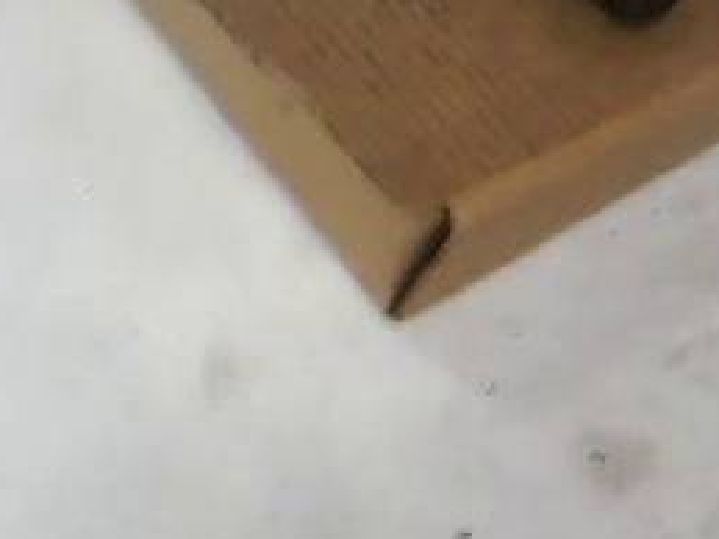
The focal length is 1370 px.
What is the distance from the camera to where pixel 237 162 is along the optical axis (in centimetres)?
27.2

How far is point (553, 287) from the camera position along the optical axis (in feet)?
0.90

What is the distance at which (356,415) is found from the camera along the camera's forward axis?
250 mm

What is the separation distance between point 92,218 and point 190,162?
0.076ft

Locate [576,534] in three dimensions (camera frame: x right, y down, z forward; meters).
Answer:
(0.039, 0.048, 0.246)

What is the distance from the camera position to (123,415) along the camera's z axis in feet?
0.79

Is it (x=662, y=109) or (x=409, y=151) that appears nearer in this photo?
(x=662, y=109)

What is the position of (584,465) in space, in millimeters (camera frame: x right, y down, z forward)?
(42, 37, 254)

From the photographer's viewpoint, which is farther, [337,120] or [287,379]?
[337,120]

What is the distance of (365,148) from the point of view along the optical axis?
0.914ft

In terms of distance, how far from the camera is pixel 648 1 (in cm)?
30.7

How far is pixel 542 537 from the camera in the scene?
0.803ft

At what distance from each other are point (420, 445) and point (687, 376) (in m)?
0.06

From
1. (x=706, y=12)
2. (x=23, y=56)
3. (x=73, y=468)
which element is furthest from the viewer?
(x=706, y=12)

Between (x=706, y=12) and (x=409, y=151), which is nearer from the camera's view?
(x=409, y=151)

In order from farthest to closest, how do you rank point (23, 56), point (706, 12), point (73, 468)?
point (706, 12), point (23, 56), point (73, 468)

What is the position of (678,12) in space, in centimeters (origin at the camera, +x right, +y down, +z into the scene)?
(7.3, -5.9, 31.8)

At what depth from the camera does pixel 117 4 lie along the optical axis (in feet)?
0.94

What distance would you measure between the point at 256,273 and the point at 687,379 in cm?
8.7

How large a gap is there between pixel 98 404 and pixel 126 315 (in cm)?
1.8

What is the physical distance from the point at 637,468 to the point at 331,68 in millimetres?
103

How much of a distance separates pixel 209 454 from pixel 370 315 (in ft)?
0.14

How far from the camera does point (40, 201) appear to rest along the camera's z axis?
0.26m
